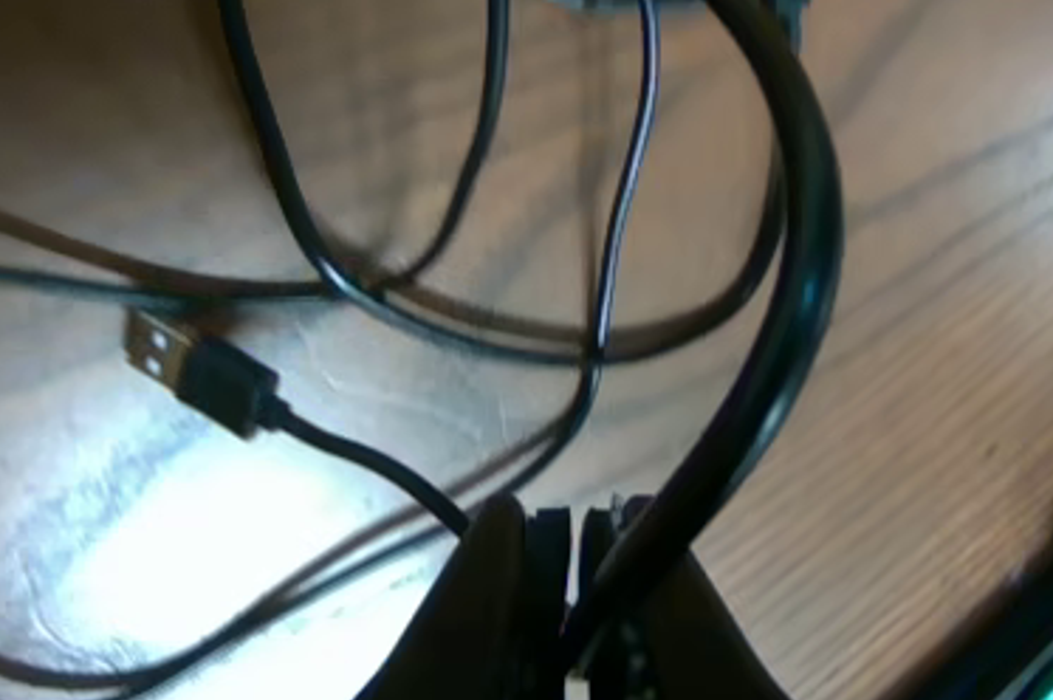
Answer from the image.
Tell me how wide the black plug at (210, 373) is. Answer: 1.4 cm
